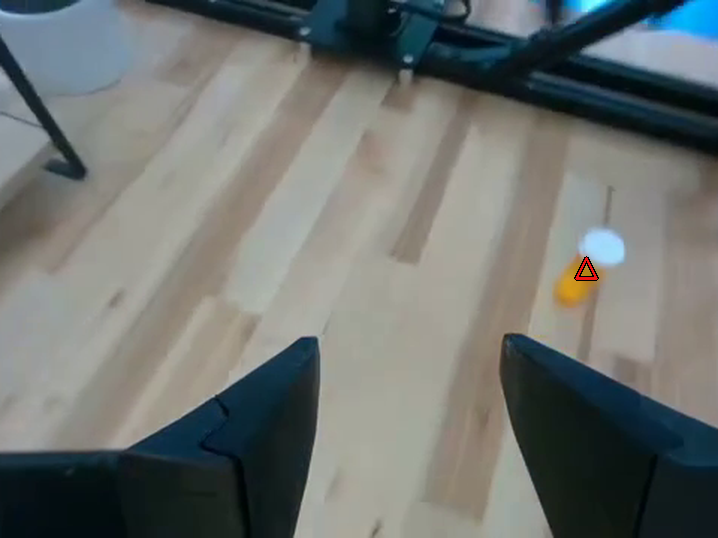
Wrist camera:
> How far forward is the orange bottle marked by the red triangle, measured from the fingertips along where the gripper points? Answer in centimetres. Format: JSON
{"estimate_cm": 20.6}
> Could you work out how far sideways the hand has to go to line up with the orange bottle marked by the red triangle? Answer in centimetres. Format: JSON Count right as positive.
{"right_cm": 13.6}
